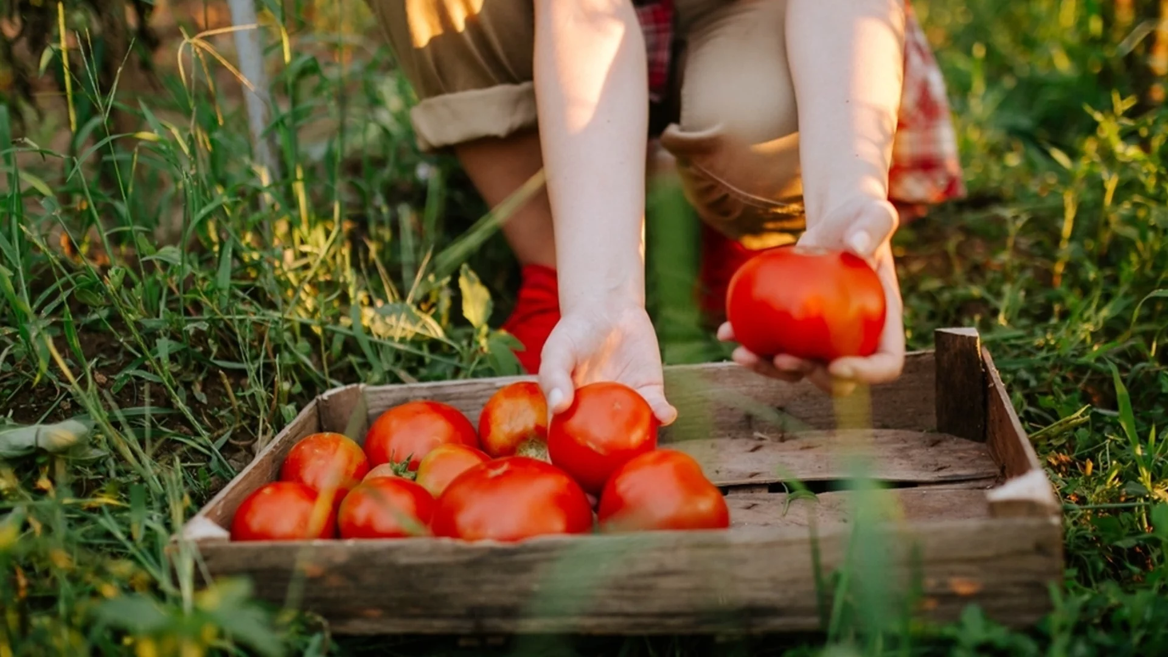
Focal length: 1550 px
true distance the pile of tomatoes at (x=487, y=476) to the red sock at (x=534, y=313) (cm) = 39.8
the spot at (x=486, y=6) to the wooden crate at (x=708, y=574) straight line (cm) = 56.3
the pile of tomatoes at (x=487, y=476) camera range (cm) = 92.2
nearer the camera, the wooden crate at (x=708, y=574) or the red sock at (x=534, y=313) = wooden crate
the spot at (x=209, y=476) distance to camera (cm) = 108.4
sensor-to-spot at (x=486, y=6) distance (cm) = 123.5
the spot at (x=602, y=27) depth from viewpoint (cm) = 112.2
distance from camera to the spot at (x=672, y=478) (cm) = 92.0
